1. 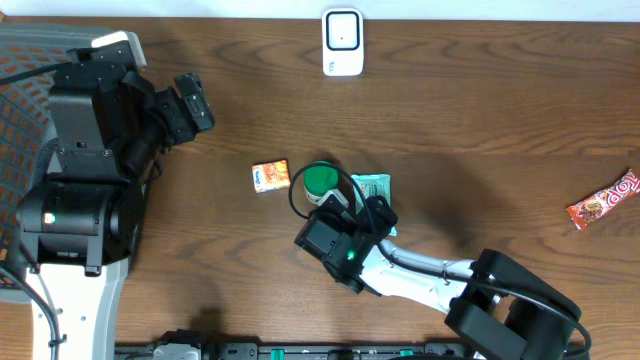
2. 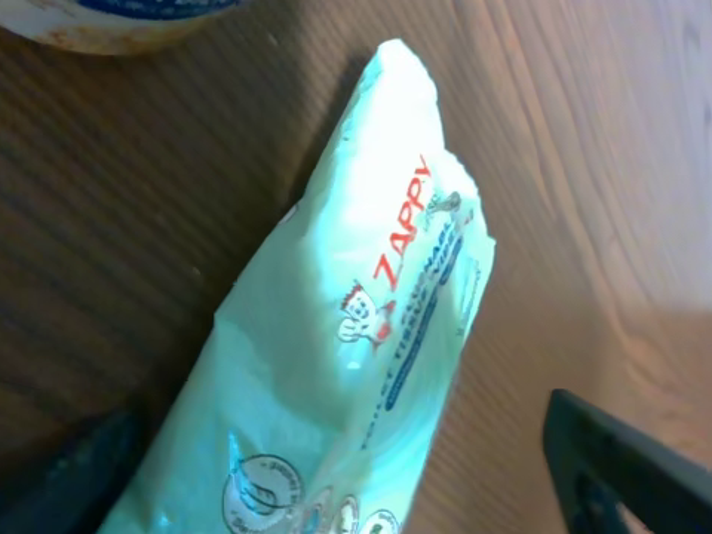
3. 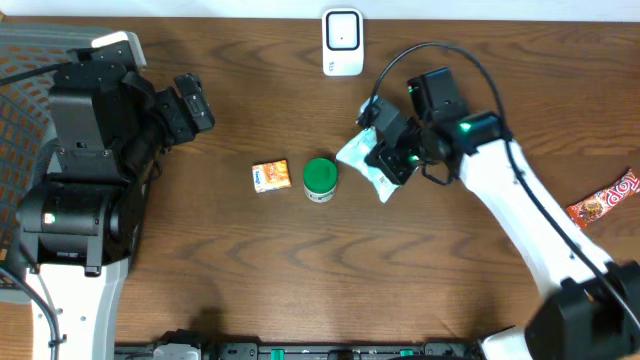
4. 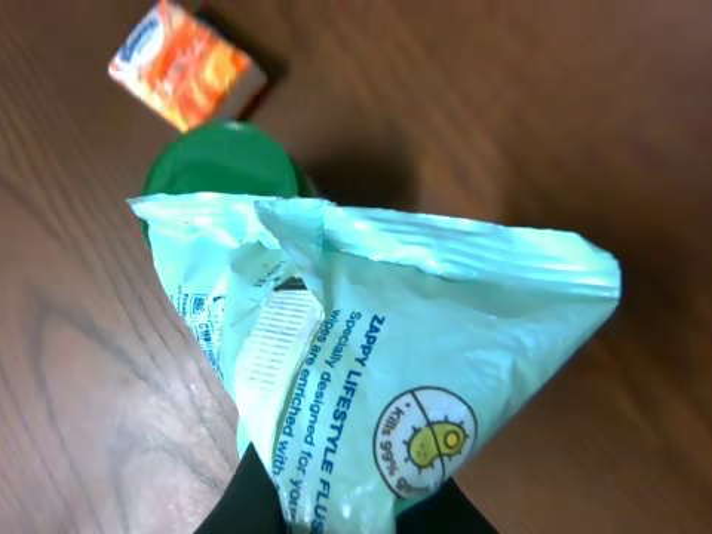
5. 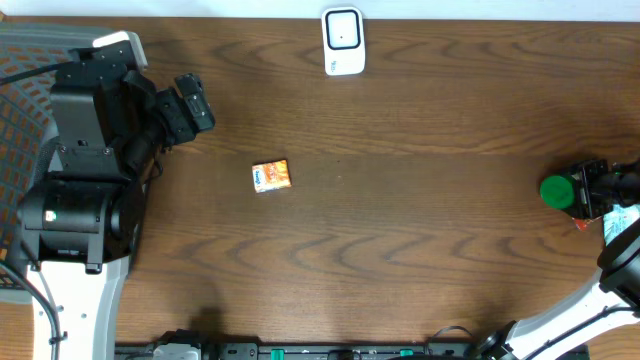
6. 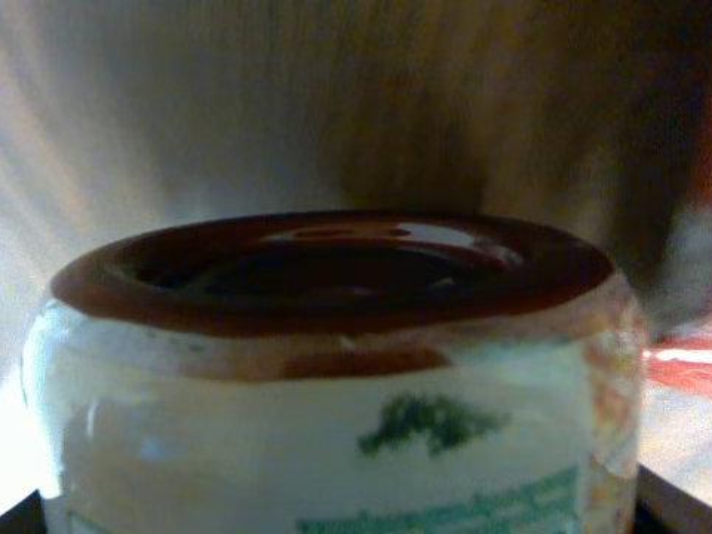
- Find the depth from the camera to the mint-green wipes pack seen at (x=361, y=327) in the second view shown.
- Its depth is about 0.100 meters.
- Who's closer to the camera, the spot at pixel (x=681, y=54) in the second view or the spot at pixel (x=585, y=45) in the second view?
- It looks like the spot at pixel (x=585, y=45) in the second view is nearer.
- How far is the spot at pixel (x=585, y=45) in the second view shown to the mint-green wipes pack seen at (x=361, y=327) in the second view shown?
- I get 0.223 meters.
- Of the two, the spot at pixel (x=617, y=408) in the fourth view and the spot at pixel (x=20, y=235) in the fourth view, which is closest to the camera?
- The spot at pixel (x=617, y=408) in the fourth view is the nearer one.
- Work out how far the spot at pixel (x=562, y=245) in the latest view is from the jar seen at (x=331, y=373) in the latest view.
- Somewhere around 0.044 meters.
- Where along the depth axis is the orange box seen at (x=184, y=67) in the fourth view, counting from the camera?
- 0.249 meters or so.
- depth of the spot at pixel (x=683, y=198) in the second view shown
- The camera is 0.400 meters from the spot at pixel (x=683, y=198) in the second view shown.
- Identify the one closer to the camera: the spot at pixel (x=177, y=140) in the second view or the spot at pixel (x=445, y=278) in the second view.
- That would be the spot at pixel (x=177, y=140) in the second view.
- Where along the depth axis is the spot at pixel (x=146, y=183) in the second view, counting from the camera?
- Roughly 0.094 meters.
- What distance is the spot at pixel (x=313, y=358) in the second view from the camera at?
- About 0.095 meters from the camera.
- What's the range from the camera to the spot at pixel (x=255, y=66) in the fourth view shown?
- That's 0.253 meters.
